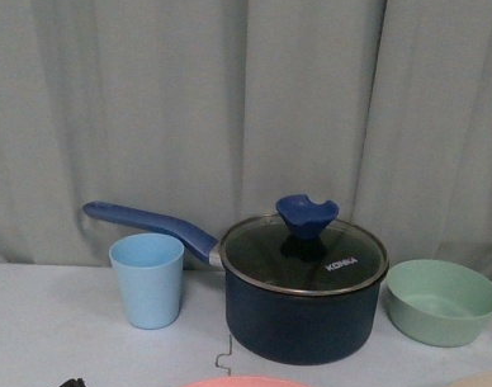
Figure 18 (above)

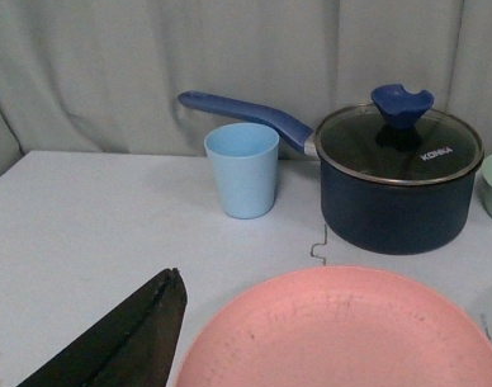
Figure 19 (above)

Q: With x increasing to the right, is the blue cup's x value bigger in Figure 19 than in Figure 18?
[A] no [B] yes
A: B
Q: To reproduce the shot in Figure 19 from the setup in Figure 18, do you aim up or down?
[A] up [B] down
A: B
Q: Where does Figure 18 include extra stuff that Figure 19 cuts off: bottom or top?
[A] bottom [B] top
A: B
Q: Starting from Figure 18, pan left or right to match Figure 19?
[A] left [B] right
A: A
